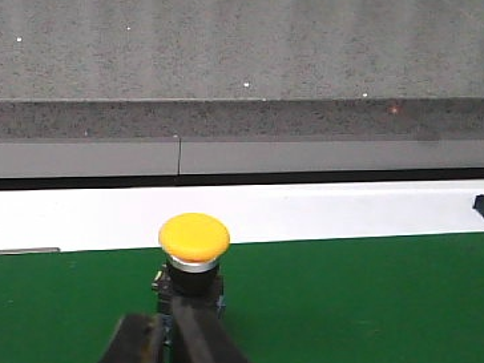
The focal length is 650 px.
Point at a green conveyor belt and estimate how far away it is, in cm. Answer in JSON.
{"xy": [396, 323], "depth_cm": 39.8}
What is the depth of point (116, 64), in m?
0.656
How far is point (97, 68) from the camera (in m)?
0.649
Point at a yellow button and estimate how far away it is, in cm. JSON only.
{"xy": [193, 237], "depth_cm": 35.3}
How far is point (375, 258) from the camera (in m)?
0.450
